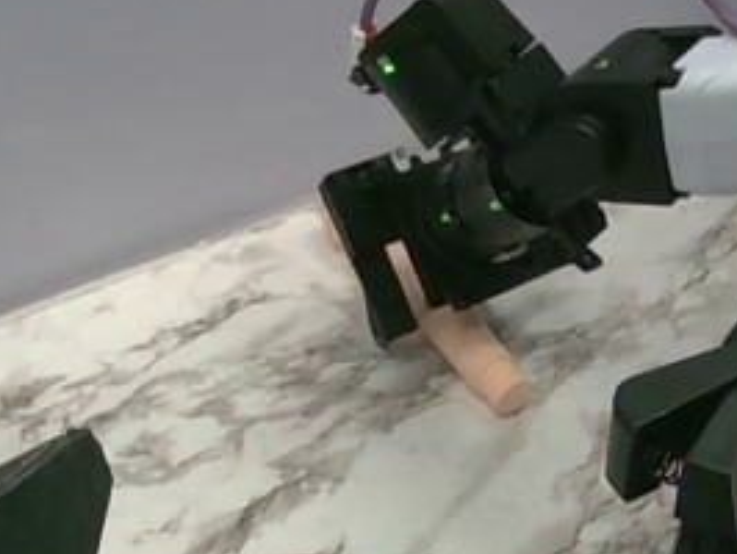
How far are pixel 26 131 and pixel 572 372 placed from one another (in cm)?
37.1

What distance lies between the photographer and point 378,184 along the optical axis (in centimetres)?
61.7

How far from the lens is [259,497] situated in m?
0.607

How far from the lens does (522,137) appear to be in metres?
0.492

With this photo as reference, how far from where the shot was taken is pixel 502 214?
52.5 centimetres

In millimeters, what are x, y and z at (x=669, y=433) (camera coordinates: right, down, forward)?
(63, 33, 221)

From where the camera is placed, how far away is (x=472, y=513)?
58.9 cm

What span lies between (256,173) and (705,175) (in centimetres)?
42.7

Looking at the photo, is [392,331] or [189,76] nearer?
[392,331]

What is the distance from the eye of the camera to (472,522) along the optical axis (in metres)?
0.585

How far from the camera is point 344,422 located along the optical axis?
64.9cm

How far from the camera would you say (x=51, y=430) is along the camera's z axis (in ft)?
2.161

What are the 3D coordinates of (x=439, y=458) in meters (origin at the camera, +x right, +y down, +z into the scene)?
(0.041, 0.105, 0.622)

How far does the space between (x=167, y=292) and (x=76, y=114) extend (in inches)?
5.16

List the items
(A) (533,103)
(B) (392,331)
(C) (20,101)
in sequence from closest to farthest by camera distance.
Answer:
(A) (533,103)
(B) (392,331)
(C) (20,101)

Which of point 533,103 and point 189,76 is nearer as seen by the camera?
point 533,103

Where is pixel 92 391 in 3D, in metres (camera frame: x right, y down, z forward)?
(-0.168, 0.072, 0.683)

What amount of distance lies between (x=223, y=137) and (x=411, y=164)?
0.680ft

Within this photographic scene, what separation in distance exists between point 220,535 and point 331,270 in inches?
9.33

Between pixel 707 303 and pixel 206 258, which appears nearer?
pixel 707 303

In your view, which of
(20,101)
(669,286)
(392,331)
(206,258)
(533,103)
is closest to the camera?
(533,103)

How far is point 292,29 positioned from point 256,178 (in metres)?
0.113

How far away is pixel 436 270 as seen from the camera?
0.614 metres
